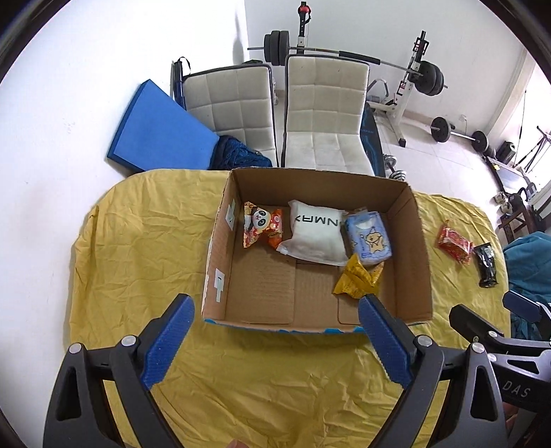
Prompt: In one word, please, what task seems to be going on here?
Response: Packing

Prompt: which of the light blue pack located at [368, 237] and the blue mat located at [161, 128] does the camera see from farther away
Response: blue mat

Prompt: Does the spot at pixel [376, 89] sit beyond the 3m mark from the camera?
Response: no

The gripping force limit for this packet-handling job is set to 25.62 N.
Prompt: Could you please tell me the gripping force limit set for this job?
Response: The gripping force limit is set to 25.62 N.

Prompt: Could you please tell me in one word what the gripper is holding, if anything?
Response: Nothing

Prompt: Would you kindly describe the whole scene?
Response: An open cardboard box with several packets inside sits on a surface covered with a yellowish cloth, and two more packets lie to its right. Black gripper arms reach in from the bottom and right edges. Behind the table are two light padded chairs and some barbells with weight plates.

